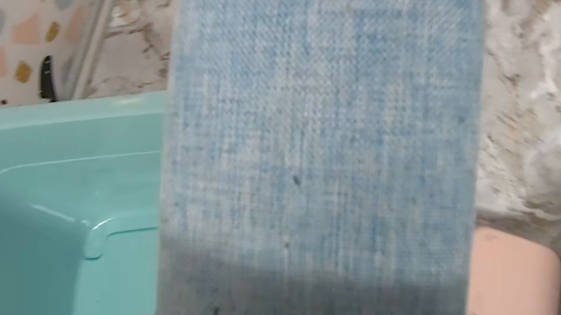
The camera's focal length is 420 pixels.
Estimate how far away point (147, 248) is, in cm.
37.9
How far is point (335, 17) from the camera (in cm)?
7.1
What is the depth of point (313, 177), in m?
0.070
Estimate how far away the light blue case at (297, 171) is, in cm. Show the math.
Physical span ~ 5.4 cm
Opposite edges: (162, 165), (475, 181)
Span in pixels = sqrt((475 - 162)**2 + (181 - 165)**2) = 313 px
Depth = focal length * physical span / span in pixels = 420 * 5.4 / 313 = 7.2 cm
